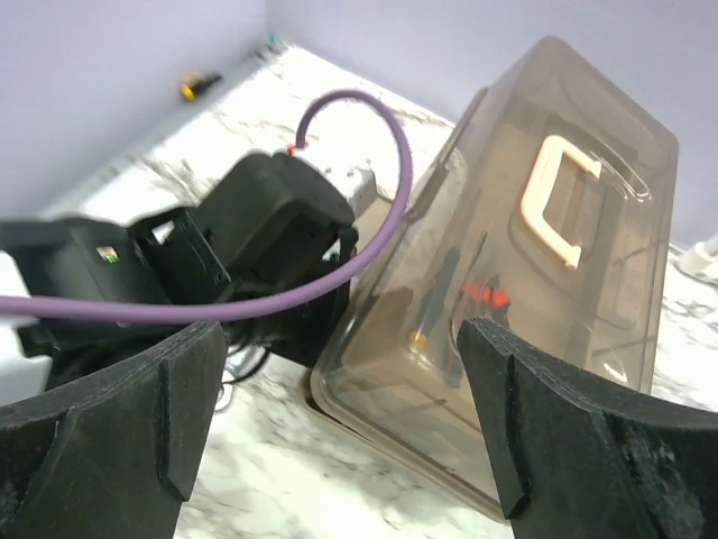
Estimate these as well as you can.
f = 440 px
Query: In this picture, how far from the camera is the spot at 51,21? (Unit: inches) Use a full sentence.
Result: By my estimate, the spot at 51,21 is 18.6 inches from the camera.
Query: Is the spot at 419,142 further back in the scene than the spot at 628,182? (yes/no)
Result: Yes.
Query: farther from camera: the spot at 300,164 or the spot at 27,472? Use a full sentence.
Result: Between the spot at 300,164 and the spot at 27,472, the greater distance from the camera belongs to the spot at 300,164.
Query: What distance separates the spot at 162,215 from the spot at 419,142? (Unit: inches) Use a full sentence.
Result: The straight-line distance between the spot at 162,215 and the spot at 419,142 is 20.8 inches.
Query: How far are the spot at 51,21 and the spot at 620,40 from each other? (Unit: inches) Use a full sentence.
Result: Measured point to point, the spot at 51,21 and the spot at 620,40 are 25.8 inches apart.
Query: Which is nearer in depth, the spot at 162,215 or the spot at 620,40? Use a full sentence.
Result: The spot at 162,215 and the spot at 620,40 differ in depth, and the closer of them is the spot at 162,215.
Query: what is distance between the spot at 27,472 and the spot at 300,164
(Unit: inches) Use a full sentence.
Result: The Euclidean distance from the spot at 27,472 to the spot at 300,164 measures 7.9 inches.
